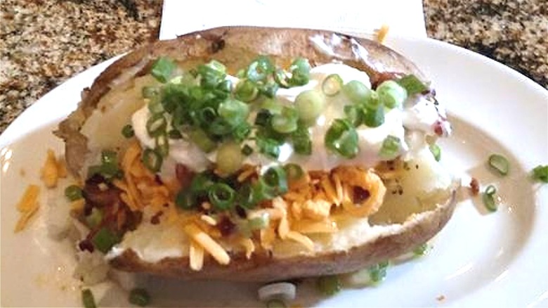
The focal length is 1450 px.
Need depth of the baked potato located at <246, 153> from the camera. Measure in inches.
19.0 in

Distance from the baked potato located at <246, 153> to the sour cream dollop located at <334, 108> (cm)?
3.6 cm

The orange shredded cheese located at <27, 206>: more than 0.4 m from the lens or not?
yes

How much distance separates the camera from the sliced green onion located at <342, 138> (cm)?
48.7 cm

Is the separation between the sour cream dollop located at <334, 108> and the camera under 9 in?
no

